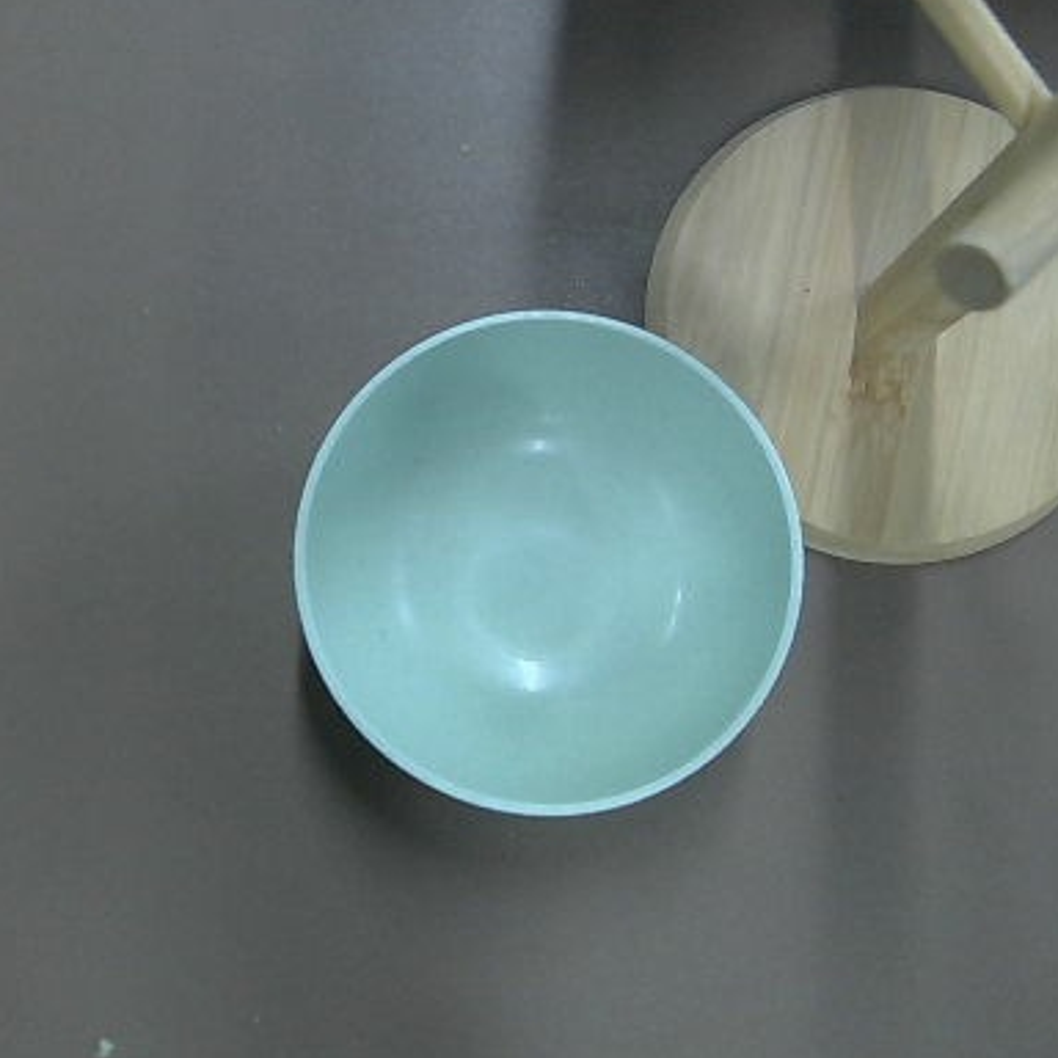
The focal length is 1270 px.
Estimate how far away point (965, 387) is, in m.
0.384
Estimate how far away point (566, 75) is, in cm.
41.3
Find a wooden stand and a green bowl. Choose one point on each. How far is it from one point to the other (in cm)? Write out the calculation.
Wooden stand: pixel (852, 260), depth ≈ 39.1 cm
Green bowl: pixel (546, 555), depth ≈ 38.3 cm
Gap across the image ≈ 13.0 cm
Depth gap = 39.1 − 38.3 = 0.8 cm
Total distance = √(gap across the image² + depth gap²) = √(13.0² + 0.8²) = 13.0 cm
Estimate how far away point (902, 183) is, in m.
0.394
